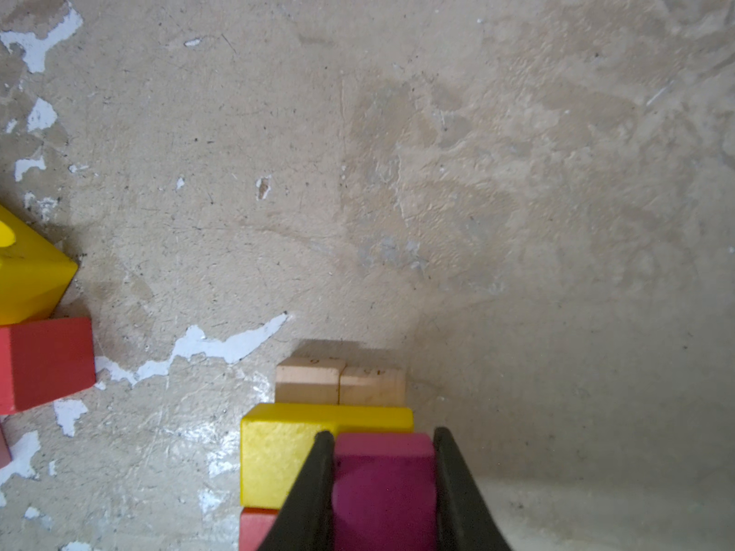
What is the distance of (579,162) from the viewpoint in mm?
124

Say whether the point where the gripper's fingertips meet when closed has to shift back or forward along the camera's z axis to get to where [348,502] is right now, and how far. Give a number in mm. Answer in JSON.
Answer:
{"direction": "back", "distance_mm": 18}

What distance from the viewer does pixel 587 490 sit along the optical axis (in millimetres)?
121

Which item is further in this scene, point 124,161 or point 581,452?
point 124,161

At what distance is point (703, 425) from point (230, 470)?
7.57 inches

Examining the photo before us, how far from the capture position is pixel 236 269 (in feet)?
0.450

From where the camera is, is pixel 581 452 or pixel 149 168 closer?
pixel 581 452

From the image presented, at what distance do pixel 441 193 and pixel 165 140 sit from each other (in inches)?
4.89

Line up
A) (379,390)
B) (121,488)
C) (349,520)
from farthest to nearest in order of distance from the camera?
(121,488) > (379,390) > (349,520)

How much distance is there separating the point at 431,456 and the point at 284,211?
10.3 cm

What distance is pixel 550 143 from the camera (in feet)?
0.410

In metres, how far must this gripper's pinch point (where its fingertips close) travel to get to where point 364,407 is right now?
0.021

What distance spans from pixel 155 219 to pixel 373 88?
11.0 centimetres

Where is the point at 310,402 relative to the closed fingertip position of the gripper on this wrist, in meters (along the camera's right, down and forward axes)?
(-0.023, -0.005, 0.023)

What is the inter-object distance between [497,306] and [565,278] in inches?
1.15

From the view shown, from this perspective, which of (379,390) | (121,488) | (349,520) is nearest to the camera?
(349,520)

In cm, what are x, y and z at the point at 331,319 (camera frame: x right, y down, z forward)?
(-1.5, 1.8, 13.2)

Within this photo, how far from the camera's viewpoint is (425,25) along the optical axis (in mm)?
131

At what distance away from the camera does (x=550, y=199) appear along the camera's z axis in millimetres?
125

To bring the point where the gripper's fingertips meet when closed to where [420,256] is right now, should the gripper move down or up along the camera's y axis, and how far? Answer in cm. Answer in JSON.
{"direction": "up", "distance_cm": 5.7}

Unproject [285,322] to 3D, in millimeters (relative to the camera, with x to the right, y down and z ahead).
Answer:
(-35, 19, 134)

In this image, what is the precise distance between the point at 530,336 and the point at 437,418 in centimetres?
4.9

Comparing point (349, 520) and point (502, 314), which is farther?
point (502, 314)

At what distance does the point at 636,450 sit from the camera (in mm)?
119

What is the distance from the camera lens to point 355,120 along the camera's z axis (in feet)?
0.437

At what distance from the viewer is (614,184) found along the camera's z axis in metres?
0.122

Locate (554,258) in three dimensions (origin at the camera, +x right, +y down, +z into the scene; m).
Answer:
(0.076, -0.007, 0.124)
